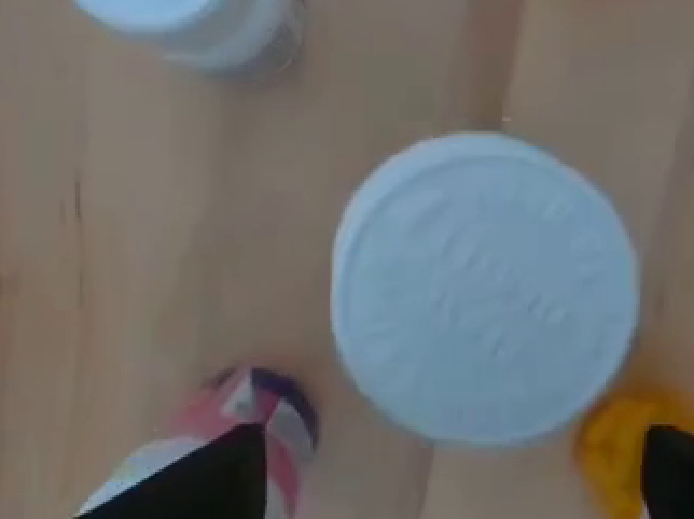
Please compare the pink bottle near 255,405 and the white-capped bottle near 488,289 and say which is nearer to the camera.
white-capped bottle
How much jaw opening does the white-capped bottle near 488,289 require (m)? Just the number.
0.047
